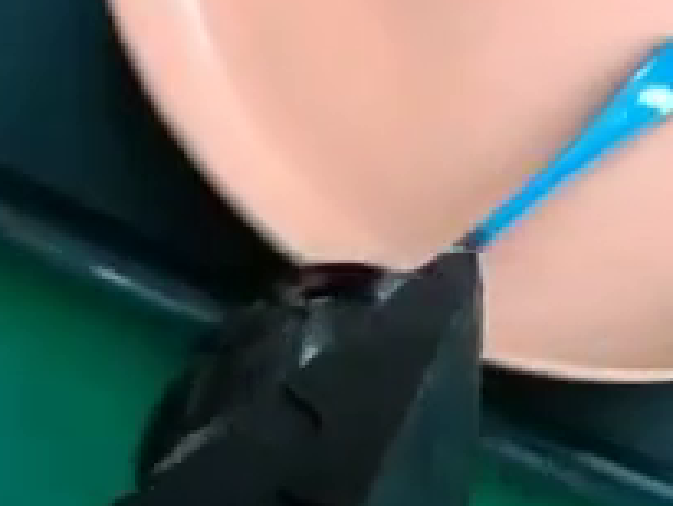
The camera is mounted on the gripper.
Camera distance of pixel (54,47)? 27.4 cm
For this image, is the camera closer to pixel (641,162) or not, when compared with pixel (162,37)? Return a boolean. False
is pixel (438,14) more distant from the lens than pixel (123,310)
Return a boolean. True
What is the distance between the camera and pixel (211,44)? 27.0 cm
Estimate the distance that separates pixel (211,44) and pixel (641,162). 12.0 cm
